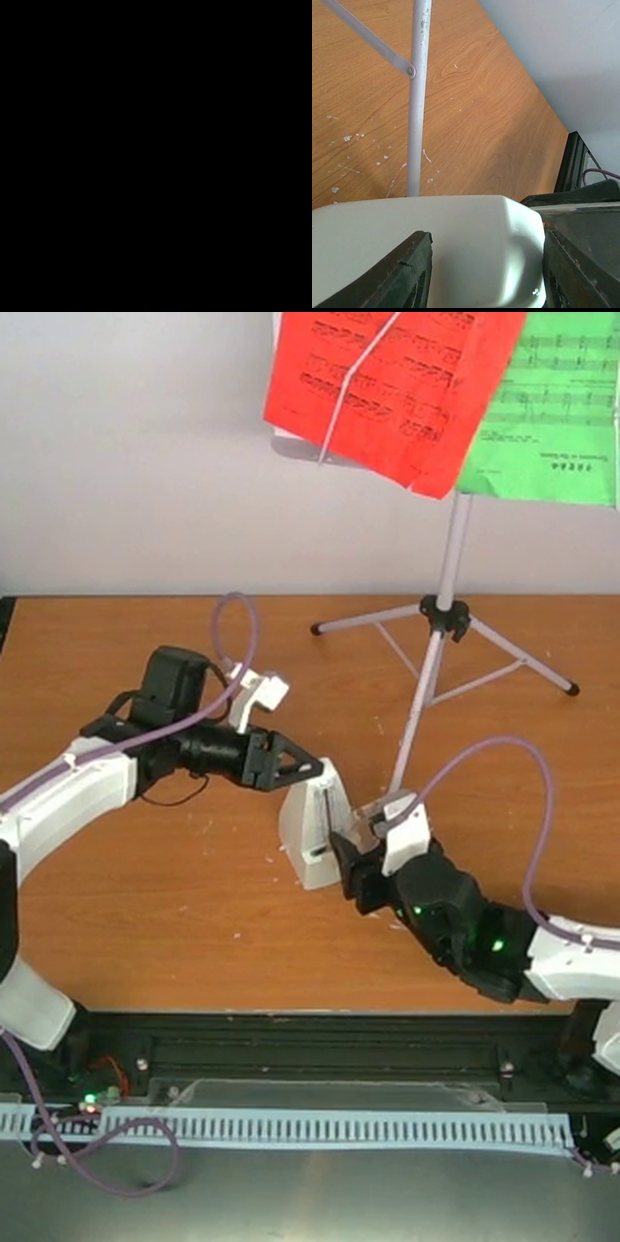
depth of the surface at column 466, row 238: 95 mm
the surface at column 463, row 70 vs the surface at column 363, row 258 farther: the surface at column 463, row 70
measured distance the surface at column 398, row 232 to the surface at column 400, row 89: 258 mm
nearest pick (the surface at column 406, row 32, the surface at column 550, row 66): the surface at column 406, row 32
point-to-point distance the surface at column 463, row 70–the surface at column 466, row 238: 399 mm
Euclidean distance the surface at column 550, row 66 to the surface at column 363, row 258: 645 mm
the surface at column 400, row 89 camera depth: 339 mm
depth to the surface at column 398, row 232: 118 mm
